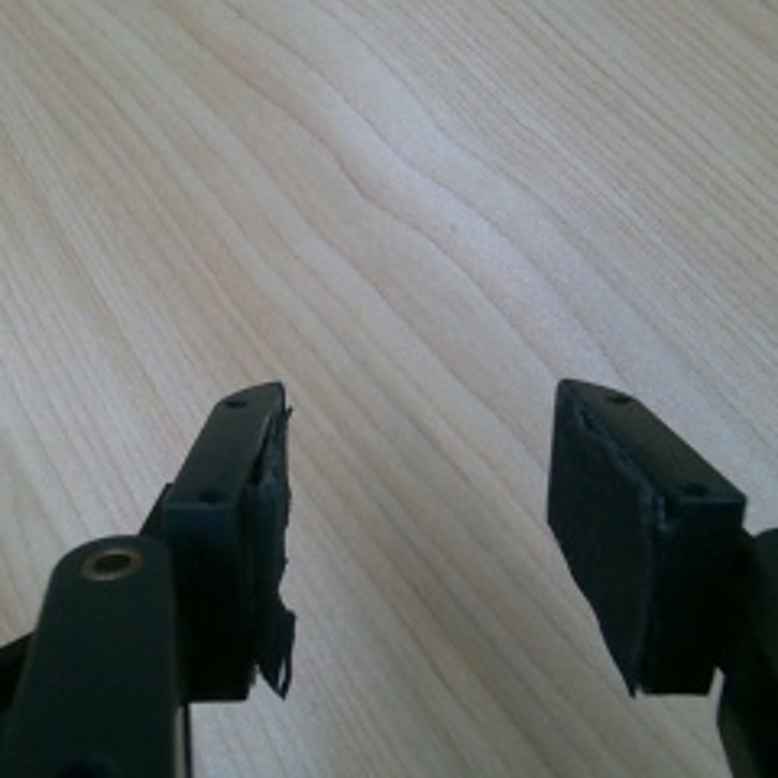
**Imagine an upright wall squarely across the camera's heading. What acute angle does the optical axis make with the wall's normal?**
73°.

